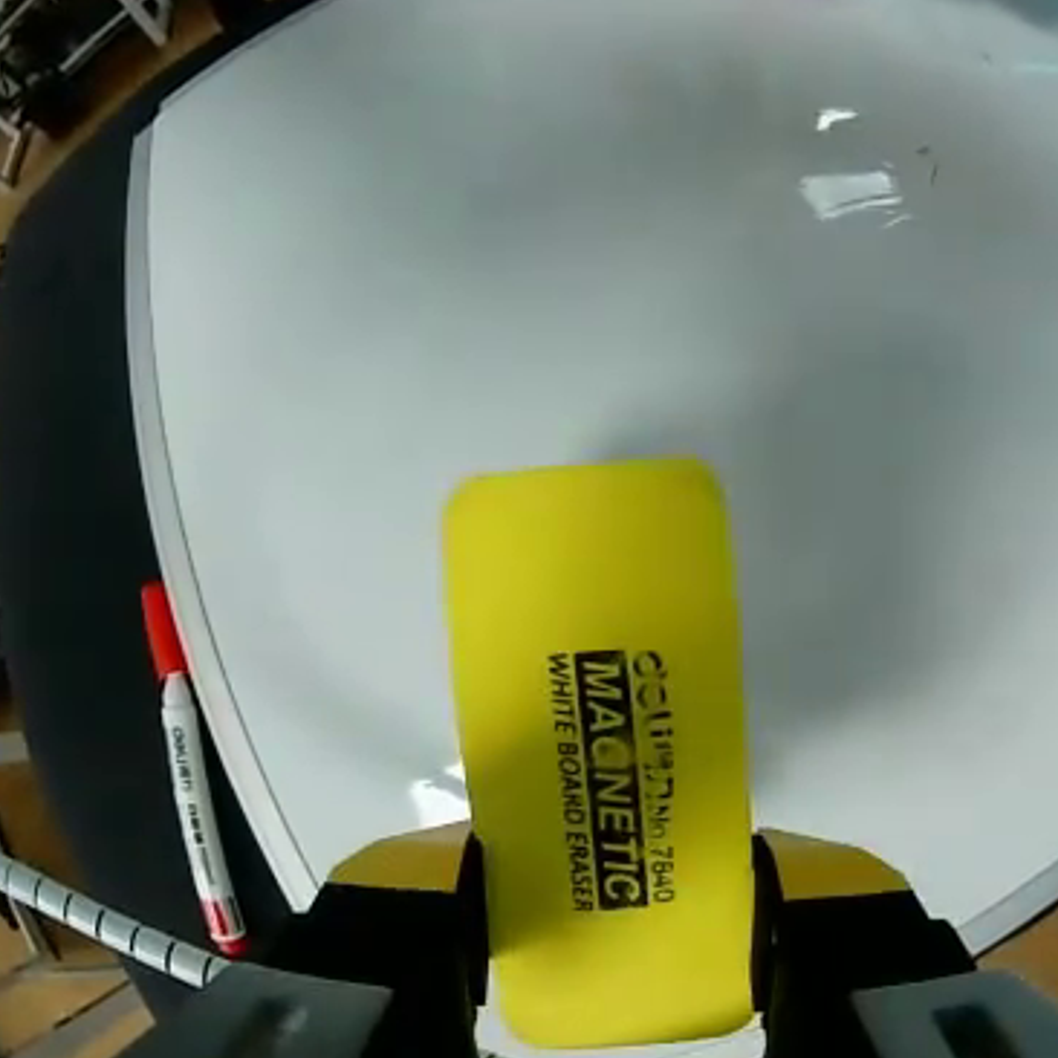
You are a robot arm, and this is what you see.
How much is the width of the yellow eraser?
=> Around 4.8 cm.
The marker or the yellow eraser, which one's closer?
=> The yellow eraser.
